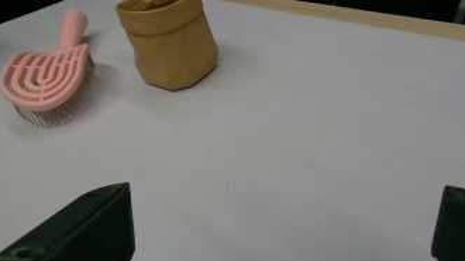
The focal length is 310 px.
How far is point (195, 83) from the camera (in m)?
0.310
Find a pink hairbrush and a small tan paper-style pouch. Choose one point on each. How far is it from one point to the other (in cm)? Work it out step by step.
Pink hairbrush: pixel (48, 76), depth ≈ 28.7 cm
Small tan paper-style pouch: pixel (168, 43), depth ≈ 26.8 cm
Difference across the image ≈ 12.1 cm
Depth difference = 28.7 - 26.8 = 1.9 cm
Straight-line distance = √(difference across the image² + depth difference²) = √(12.1² + 1.9²) = 12.2 cm
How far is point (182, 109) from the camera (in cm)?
28.3
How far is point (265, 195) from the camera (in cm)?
20.5
